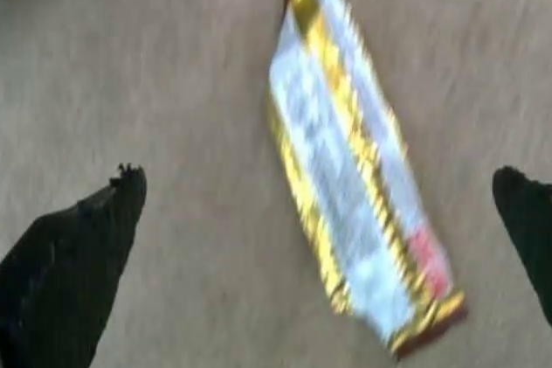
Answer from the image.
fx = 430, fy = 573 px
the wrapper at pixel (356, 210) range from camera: 10.3in
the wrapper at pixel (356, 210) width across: 3.0in
